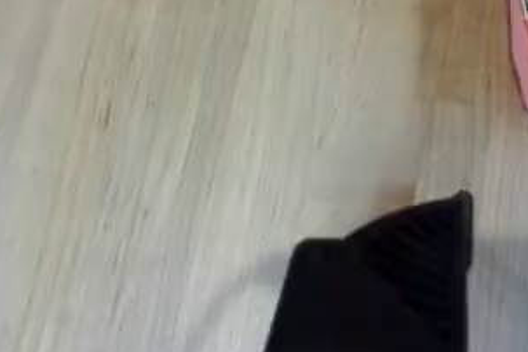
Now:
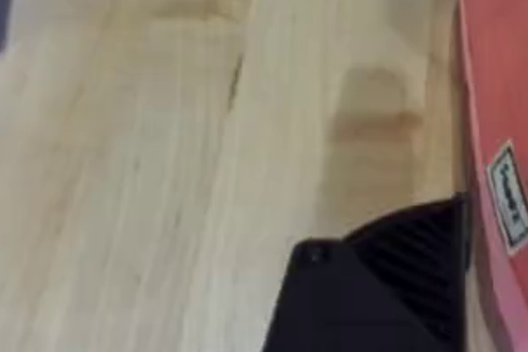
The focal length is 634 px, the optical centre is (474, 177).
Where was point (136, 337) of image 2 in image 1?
[214, 37]
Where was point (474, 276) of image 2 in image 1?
[504, 21]
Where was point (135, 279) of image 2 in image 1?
out of view
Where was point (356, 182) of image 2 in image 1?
out of view
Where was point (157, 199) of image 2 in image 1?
out of view
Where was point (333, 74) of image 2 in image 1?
out of view
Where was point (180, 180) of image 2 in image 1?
out of view
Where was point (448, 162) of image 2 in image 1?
out of view
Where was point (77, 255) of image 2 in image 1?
out of view
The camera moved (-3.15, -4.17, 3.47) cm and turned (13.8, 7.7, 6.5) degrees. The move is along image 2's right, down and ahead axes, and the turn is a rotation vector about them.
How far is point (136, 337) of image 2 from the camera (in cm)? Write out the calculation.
Match in image 1: (214, 37)
Lens distortion: small
Without the rotation = (214, 37) rotated by (-13.8, -7.7, -6.5) degrees = (108, 224)
Disparity in y = 224 - 337 = -113 px
Pixels from centre = 224 - 177 = 47 px
Depth = (focal length * move down - pixels from centre * move ahead) / disparity = (634 * (-4.17) - 47 * 3.47) / (-113) = (-2643.78 - 163.09) / (-113) = -2806.87 / (-113) = 24.8 cm
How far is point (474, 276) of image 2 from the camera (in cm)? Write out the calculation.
Match in image 1: (504, 21)
Lens distortion: small
Without the rotation = (504, 21) rotated by (-13.8, -7.7, -6.5) degrees = (410, 179)
Disparity in y = 179 - 276 = -97 px
Pixels from centre = 179 - 177 = 2 px
Depth = (focal length * move down - pixels from centre * move ahead) / disparity = (634 * (-4.17) - 2 * 3.47) / (-97) = (-2643.78 - 6.94) / (-97) = -2650.72 / (-97) = 27.3 cm
